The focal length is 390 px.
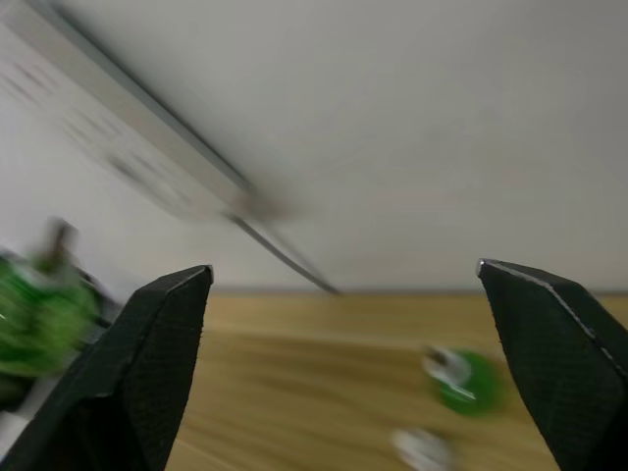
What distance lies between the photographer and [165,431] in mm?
70

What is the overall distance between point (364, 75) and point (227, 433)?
39.3 centimetres

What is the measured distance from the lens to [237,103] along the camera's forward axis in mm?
260

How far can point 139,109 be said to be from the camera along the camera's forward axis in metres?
0.250

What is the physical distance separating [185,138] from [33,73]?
0.326 ft

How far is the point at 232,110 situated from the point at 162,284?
21.1 centimetres

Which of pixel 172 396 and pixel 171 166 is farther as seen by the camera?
pixel 171 166

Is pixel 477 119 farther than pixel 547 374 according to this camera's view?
Yes

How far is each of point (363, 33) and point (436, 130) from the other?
7.0 cm

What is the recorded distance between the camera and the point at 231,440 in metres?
0.410

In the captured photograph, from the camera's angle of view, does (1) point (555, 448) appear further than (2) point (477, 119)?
No

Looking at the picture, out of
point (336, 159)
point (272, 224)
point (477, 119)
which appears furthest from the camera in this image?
point (272, 224)

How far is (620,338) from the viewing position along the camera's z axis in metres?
0.064

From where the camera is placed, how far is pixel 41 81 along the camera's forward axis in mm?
245

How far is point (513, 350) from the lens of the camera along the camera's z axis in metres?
0.085

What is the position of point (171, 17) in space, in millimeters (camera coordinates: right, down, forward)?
(-83, -125, 219)

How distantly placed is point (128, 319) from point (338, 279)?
1.221ft

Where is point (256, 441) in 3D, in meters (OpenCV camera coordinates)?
(-0.059, 0.215, 0.394)

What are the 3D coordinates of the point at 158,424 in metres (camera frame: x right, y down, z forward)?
(-0.028, 0.034, 0.067)

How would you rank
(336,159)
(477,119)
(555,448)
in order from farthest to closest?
(336,159) → (477,119) → (555,448)

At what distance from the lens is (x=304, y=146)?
0.903ft

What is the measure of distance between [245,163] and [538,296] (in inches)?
10.49

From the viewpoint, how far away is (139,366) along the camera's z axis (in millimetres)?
61
